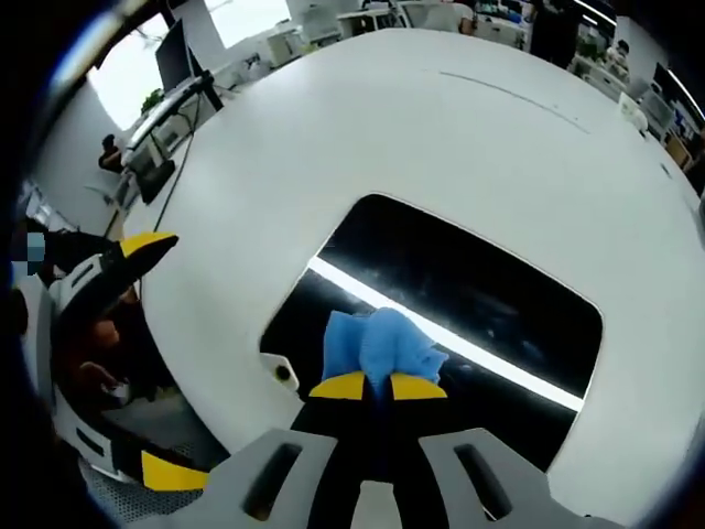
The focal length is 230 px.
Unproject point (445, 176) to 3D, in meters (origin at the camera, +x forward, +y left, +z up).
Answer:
(0.187, -0.070, 0.082)

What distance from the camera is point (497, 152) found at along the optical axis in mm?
194

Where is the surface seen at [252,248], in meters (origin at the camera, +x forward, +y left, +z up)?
(0.187, 0.101, 0.018)

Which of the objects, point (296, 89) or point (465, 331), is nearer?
point (465, 331)

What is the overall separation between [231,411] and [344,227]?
17.3 cm

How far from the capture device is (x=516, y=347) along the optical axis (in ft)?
0.40

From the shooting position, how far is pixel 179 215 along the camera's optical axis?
0.24 m

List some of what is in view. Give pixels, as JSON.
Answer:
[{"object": "mirror", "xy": [463, 298]}]

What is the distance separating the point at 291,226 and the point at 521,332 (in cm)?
19.5

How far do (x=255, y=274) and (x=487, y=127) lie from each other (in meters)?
0.30

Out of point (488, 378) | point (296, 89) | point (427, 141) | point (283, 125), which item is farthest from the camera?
point (296, 89)

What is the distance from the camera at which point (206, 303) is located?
0.569 feet

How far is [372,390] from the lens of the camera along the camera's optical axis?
9.7 centimetres

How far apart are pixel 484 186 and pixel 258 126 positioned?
333 millimetres

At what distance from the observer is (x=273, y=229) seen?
19.1cm

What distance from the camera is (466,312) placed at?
13.6cm

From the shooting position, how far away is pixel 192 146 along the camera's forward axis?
0.33 m

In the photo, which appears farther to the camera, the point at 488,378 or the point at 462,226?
the point at 462,226
